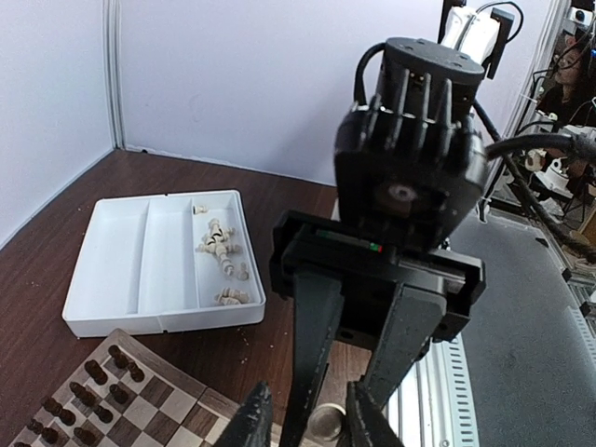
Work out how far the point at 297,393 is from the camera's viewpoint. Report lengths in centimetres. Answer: 10.5 cm
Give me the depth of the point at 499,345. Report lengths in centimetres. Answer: 42.6 cm
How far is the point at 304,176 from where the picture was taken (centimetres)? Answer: 79.4 cm
